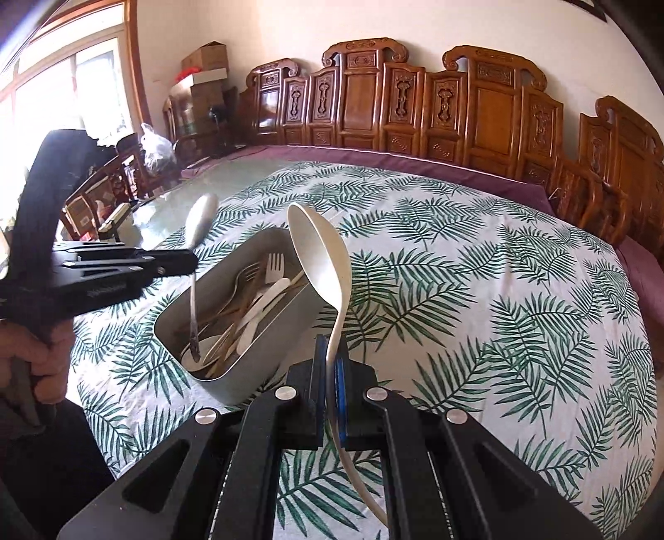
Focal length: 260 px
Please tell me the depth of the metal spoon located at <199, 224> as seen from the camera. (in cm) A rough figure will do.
18 centimeters
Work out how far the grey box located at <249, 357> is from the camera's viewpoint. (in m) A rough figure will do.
0.20 meters
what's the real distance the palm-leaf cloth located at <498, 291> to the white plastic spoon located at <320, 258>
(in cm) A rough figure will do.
27 centimeters
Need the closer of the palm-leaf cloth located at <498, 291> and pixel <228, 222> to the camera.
The palm-leaf cloth located at <498, 291>
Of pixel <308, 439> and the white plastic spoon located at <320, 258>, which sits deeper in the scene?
The white plastic spoon located at <320, 258>
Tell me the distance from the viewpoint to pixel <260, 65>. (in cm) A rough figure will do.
130 centimeters
